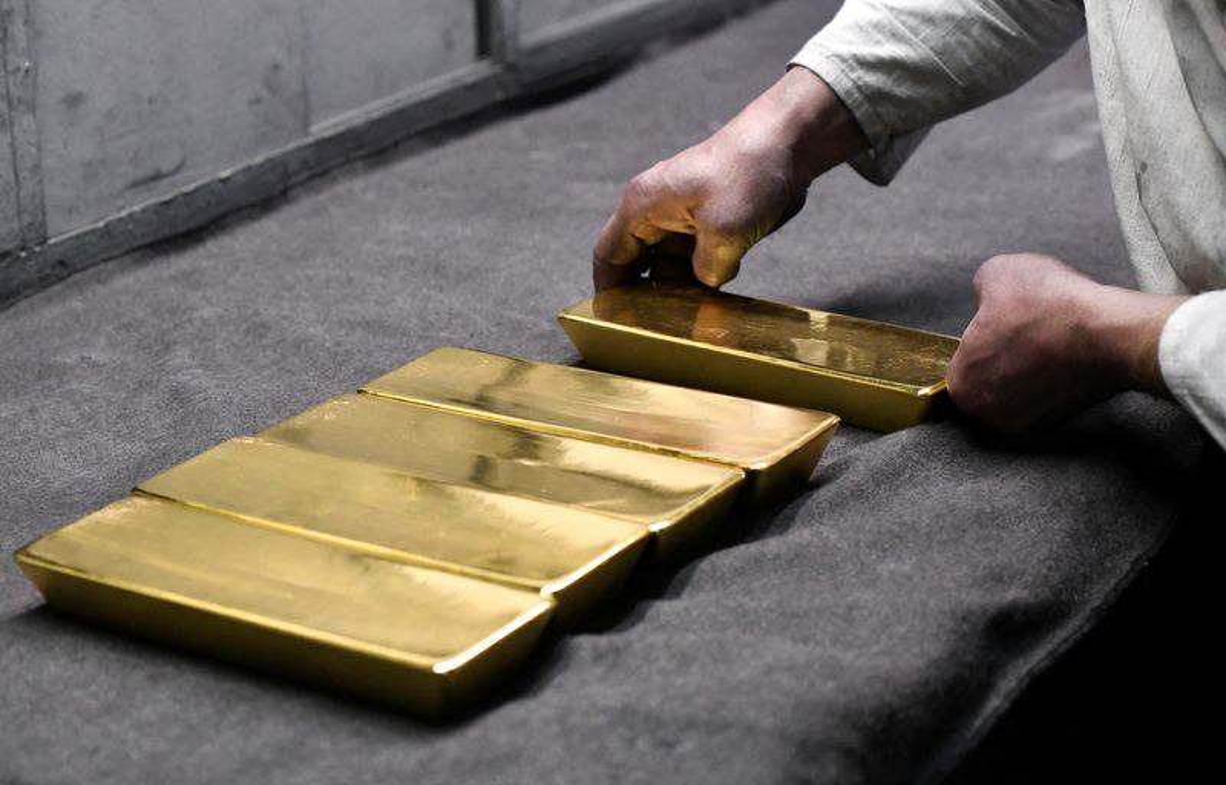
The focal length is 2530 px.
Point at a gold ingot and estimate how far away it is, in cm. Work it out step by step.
Pixel: (288, 603)
Edge pixels: (17, 552), (523, 653)
Apparent size = √((523 - 17)² + (653 - 552)²) = 516 px
True size ≈ 22.5 cm
Depth = focal length × true size / apparent size = 2530 × 22.5 / 516 = 110.3 cm
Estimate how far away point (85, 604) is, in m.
1.134
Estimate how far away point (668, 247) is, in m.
1.481
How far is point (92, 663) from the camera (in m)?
1.113
